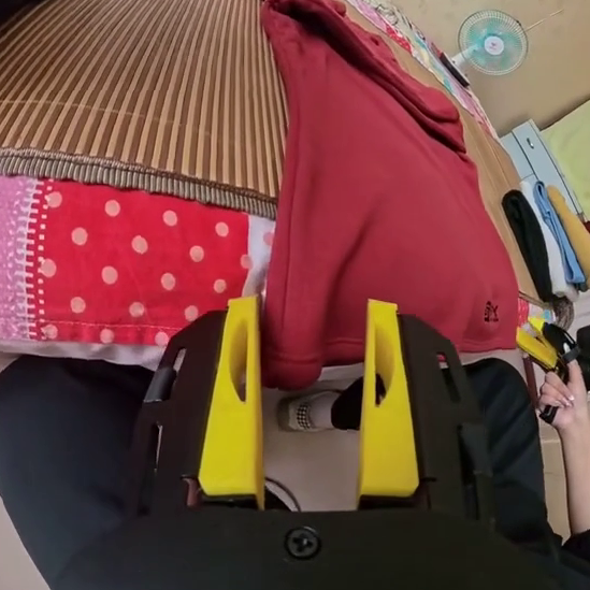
Along the viewing direction, how far away is the point at x=541, y=168 in meters?
1.471 metres

Now find how far the point at x=541, y=168 is from the point at x=404, y=515. [meters]
2.312 metres

Tell me the distance between the camera and the point at x=125, y=68. [meters]
0.138 metres

am i right that the point at x=356, y=78 is further from camera than the point at x=239, y=454
True or false?
true

What's the depth to the point at x=404, y=515 in meters?
0.046 metres

How far from the camera would you say the point at x=195, y=160 is in meters?
0.144 metres

Checking: how far is the point at x=345, y=117 from my camera right now in meters?
0.246 metres

In three-dimensional space, how far apart are the point at x=356, y=78 and the point at x=125, y=68 in meters?
0.266 metres

